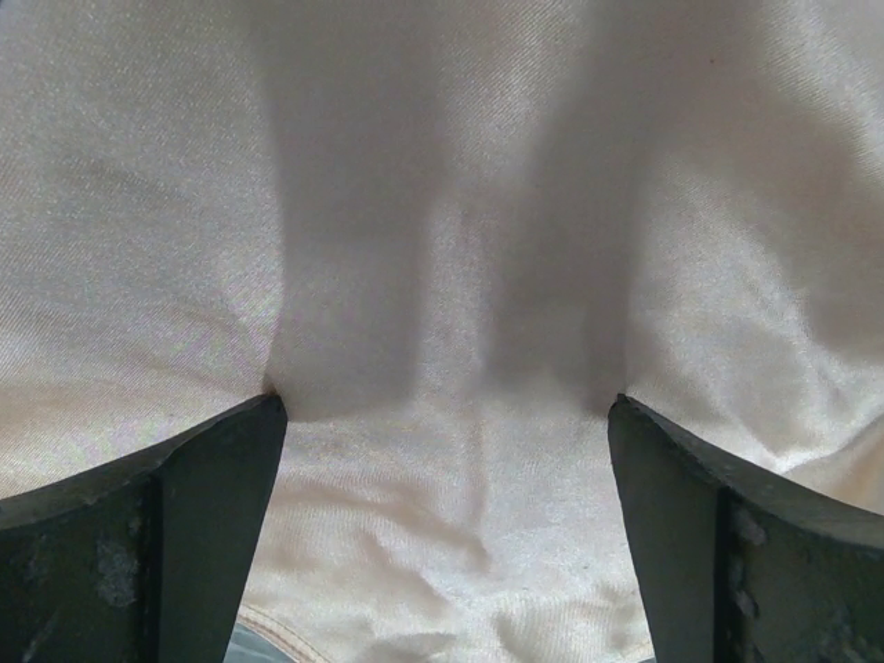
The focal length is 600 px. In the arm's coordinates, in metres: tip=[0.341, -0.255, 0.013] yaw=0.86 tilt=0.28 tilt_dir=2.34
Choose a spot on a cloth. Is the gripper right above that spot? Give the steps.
Cloth: at (452, 217)
Where the gripper would land: (440, 405)
Offset right in the image ≈ 0.003 m
Offset up in the image ≈ 0.052 m
Image right, in the arm's axes = (cos(yaw), sin(yaw)) = (cos(0.86), sin(0.86)) = (0.652, 0.758)
Image up, in the arm's axes = (-sin(yaw), cos(yaw)) = (-0.758, 0.652)
Move = offset right × image right + offset up × image up = 0.003 × (0.652, 0.758) + 0.052 × (-0.758, 0.652) = (-0.037, 0.036) m
New position = tip + move = (0.341, -0.255) + (-0.037, 0.036) = (0.304, -0.219) m
Length of the move = √((-0.037)² + 0.036²) = 0.052 m
Lined up (within 0.02 m)? 0.052 ≥ 0.02, so no
